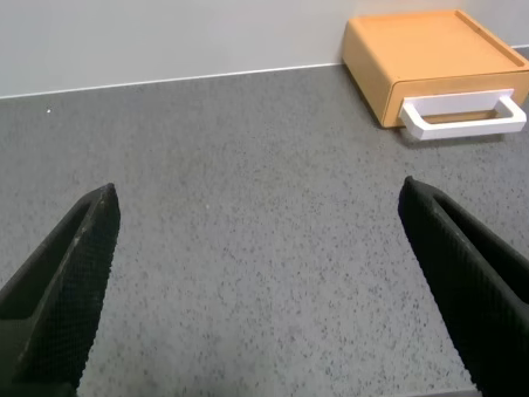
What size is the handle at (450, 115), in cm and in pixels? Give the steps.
Real size ≈ 15.0 cm
Opposite edges: (403, 119), (521, 110)
Size in pixels = sqrt((521 - 403)^2 + (119 - 110)^2) = 118 px
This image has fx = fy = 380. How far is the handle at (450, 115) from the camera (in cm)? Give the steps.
Distance from the camera = focal length * real size / size in pixels = 380 * 15.0 / 118 = 48.3 cm
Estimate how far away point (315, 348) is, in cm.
33.9
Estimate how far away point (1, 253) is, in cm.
43.4
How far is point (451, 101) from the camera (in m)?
0.512
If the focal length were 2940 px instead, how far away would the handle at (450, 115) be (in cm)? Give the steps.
Distance from the camera = focal length * real size / size in pixels = 2940 * 15.0 / 118 = 373.7 cm
